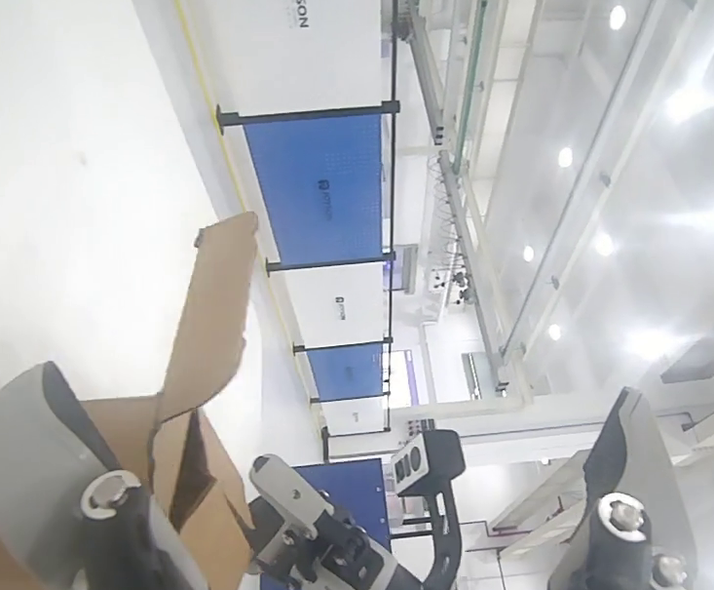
<question>Say the depth of pixel (301, 45).</question>
<answer>2.89m</answer>
<question>What's the camera's distance to pixel (578, 191)?</question>
<answer>5.17m</answer>
<question>Is pixel (203, 15) in front of pixel (76, 75), as seen from the camera? (yes/no)</question>
<answer>No</answer>
<question>Please give distance of pixel (506, 149) from pixel (76, 75).</question>
<answer>6.72m</answer>
